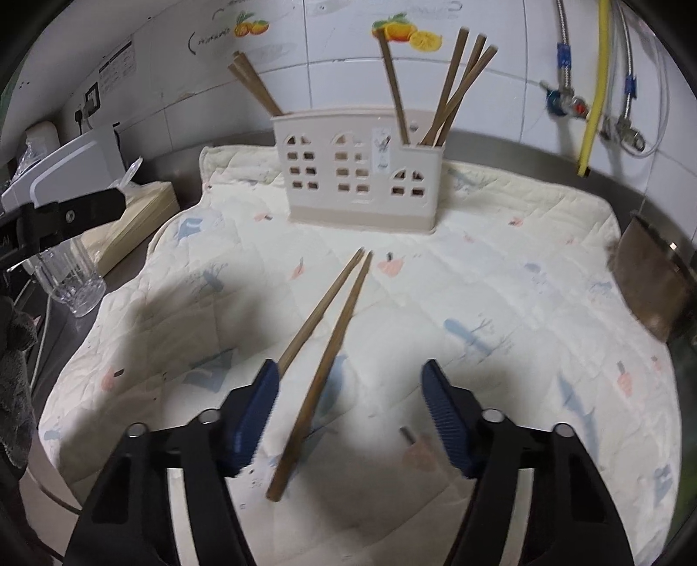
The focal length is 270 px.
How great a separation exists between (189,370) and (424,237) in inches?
11.02

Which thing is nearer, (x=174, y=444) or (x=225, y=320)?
(x=174, y=444)

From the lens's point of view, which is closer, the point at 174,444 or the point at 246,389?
the point at 174,444

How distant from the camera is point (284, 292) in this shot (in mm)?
246

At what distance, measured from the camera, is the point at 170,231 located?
33.4 cm

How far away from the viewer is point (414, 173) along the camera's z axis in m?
0.258

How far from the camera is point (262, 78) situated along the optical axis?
314 mm

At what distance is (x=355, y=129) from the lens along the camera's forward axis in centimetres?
23.5

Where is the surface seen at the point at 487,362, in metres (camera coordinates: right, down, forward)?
(0.105, 0.050, 0.177)

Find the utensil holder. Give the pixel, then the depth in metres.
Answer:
(361,174), 0.273 metres

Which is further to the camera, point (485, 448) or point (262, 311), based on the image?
point (262, 311)

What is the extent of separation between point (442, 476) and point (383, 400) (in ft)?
0.213

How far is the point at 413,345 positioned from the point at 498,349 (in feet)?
0.229

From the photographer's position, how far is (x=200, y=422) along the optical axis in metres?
0.068

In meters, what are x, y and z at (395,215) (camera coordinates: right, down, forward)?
(0.056, -0.093, 0.299)

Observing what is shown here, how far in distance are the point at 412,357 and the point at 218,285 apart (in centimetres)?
20.4

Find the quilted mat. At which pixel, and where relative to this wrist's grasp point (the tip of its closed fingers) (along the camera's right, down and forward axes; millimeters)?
(501, 278), offset (157, -54, 114)

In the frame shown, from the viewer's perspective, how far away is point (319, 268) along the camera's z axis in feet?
0.885

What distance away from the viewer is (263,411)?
3.56 inches
